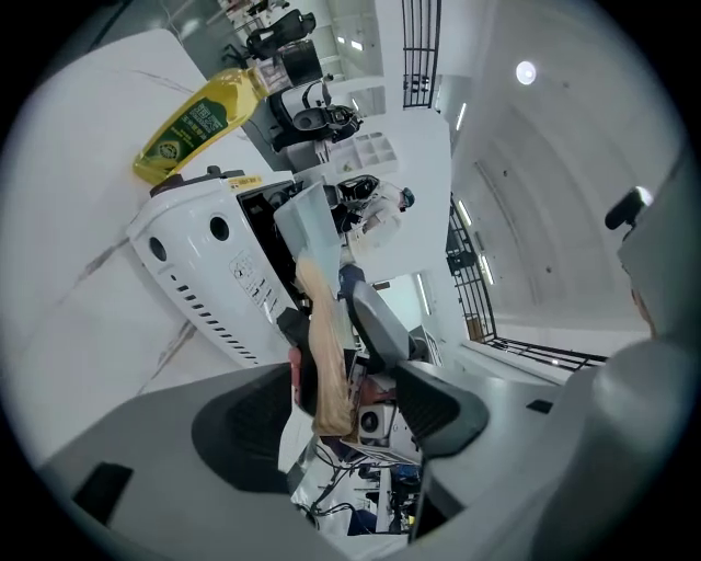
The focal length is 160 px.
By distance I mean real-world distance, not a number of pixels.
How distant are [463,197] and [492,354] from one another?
225.76 inches

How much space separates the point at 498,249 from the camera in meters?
4.344

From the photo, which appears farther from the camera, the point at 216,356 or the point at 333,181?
the point at 333,181

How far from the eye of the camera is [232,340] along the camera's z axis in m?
0.154

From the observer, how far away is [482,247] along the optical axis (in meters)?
5.028

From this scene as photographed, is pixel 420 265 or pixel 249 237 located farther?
pixel 420 265

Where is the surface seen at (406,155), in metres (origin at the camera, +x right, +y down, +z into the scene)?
(1.031, -2.267, 2.510)

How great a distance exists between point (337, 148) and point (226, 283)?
3448mm

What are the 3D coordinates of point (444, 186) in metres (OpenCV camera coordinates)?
(1.641, -1.621, 2.446)

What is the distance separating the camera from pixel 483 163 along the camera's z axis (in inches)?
154.61

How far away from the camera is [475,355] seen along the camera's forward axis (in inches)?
102.15

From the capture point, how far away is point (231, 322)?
0.465 feet

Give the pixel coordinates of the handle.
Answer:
(326, 351)

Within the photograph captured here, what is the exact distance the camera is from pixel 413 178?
8.172ft

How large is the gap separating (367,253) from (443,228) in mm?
1322

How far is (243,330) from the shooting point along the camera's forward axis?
152mm

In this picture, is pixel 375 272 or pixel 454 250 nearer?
pixel 375 272

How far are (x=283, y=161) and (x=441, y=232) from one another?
279.8cm
